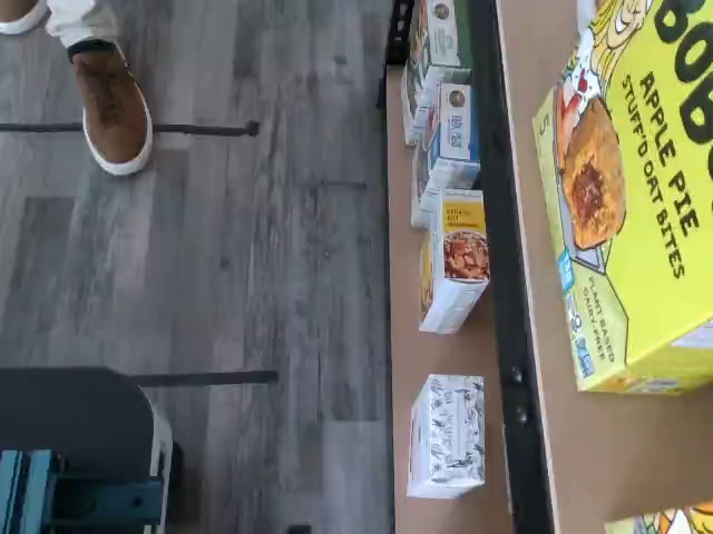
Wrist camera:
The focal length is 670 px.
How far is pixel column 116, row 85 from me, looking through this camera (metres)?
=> 1.150 metres
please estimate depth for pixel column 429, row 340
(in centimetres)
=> 98.8 centimetres
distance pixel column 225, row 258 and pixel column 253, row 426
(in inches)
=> 10.9 inches
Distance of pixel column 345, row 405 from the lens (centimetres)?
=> 100.6 centimetres
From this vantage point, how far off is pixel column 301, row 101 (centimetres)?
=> 121.9 centimetres
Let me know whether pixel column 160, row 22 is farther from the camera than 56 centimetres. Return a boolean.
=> true
